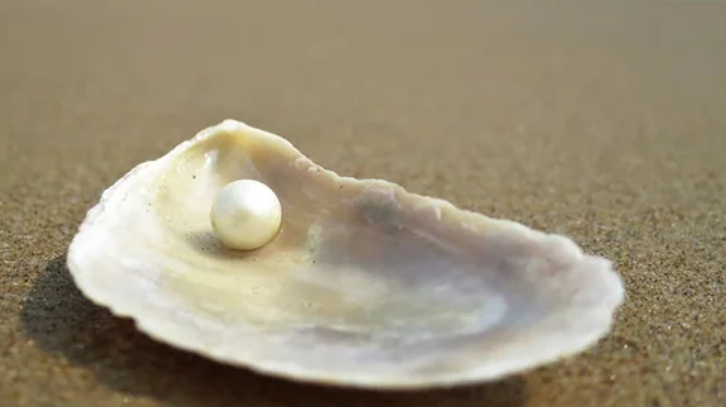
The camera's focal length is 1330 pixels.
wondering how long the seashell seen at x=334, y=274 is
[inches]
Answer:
In the real world, the longest dimension of the seashell seen at x=334, y=274 is about 2.7 in.
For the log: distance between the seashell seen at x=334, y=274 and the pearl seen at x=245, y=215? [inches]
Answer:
The actual distance between the seashell seen at x=334, y=274 and the pearl seen at x=245, y=215 is close to 0.6 in.
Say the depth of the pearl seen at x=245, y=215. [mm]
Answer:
The estimated depth of the pearl seen at x=245, y=215 from the camera is 180 mm.
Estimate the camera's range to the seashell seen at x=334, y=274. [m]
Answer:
The seashell seen at x=334, y=274 lies at roughly 0.178 m from the camera.
